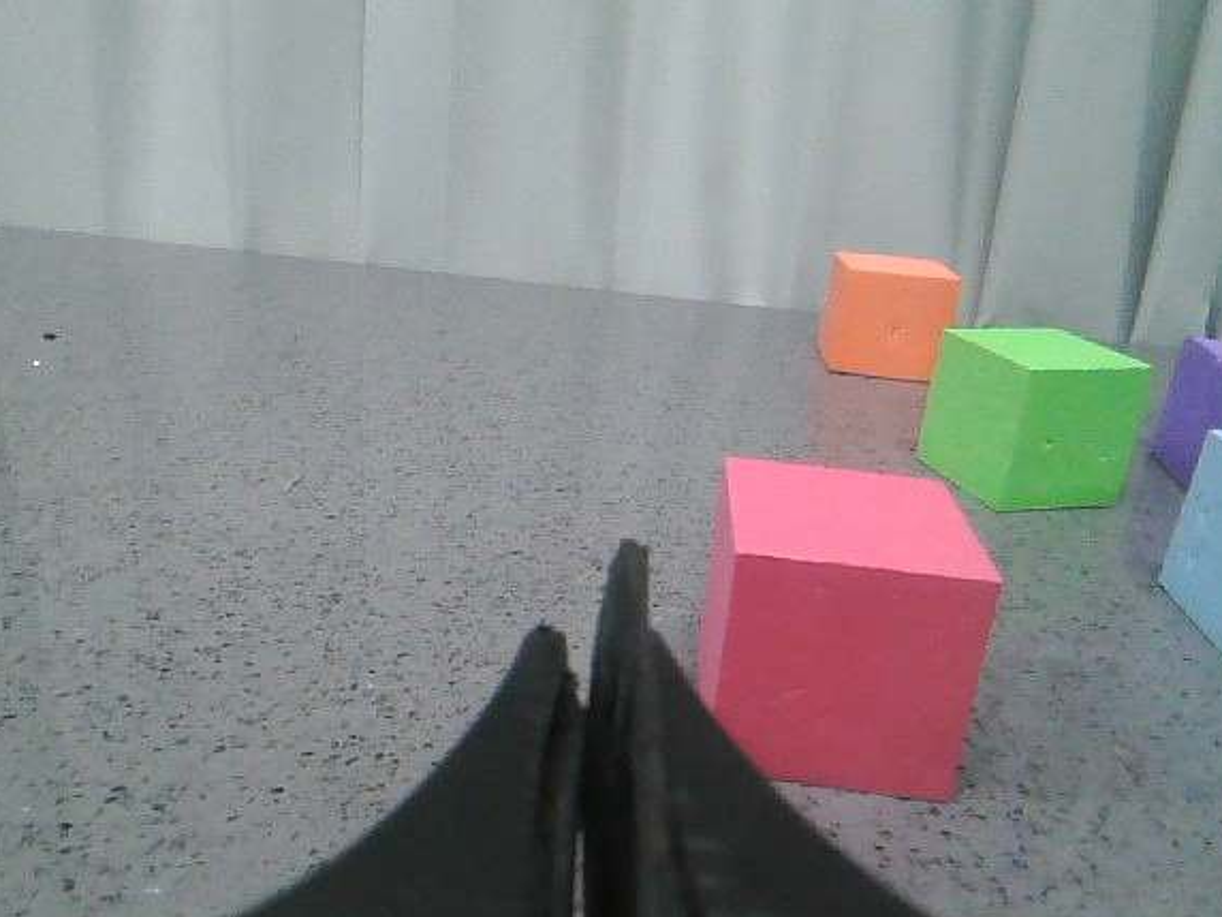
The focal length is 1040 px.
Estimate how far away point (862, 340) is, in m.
0.598
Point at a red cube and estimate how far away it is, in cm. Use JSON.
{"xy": [855, 582], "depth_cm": 23.7}
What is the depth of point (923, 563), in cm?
23.9
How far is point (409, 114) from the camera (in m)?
0.723
